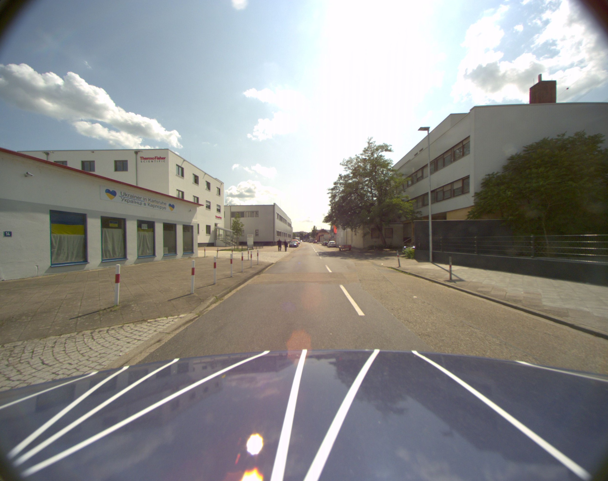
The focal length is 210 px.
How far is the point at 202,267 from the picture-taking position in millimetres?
12424

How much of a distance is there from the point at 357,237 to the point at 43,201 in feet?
110

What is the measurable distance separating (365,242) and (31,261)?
31.1m

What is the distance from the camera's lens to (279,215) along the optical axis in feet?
205

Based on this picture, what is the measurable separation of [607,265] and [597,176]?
6407mm

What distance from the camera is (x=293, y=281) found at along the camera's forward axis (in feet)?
28.3

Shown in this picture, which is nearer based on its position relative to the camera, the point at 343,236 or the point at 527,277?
the point at 527,277

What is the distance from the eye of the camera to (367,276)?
9663 millimetres

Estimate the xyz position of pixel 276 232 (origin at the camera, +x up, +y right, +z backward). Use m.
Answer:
(2.77, -7.45, -54.94)

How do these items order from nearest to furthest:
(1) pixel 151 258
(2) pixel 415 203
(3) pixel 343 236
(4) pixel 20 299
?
(4) pixel 20 299, (1) pixel 151 258, (2) pixel 415 203, (3) pixel 343 236

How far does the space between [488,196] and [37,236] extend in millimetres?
25064

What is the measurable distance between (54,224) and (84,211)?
1.21m

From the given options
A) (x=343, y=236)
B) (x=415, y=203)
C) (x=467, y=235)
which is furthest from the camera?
(x=343, y=236)

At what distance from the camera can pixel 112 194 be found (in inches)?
443

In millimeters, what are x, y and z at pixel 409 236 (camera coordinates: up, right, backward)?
(945, 14692, -30181)

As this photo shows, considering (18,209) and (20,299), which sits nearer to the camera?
(20,299)

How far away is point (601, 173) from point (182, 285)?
26.0 meters

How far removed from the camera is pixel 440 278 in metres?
8.62

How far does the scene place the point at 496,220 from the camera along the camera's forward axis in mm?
17479

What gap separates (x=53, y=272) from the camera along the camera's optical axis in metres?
8.82

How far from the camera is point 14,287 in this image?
7.13 m

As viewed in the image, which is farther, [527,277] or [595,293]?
[527,277]

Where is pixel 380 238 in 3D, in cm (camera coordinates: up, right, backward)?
(70, 1133, -3214)
